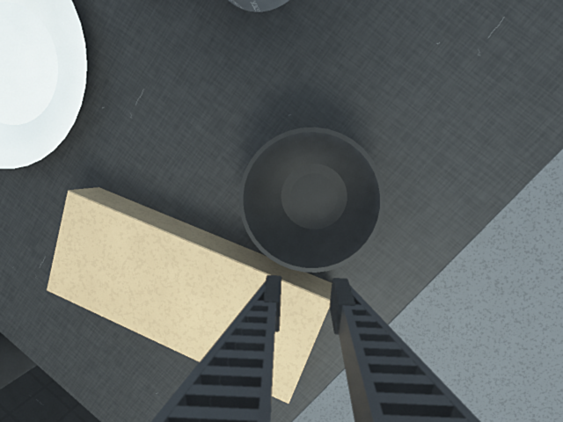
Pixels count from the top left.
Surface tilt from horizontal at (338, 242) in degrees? 57
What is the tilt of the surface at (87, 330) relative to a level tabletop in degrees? 0
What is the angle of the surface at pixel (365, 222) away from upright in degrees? 24
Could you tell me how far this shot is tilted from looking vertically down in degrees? 13
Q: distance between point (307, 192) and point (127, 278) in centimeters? 16
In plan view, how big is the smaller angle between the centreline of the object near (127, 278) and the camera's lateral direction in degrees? 20
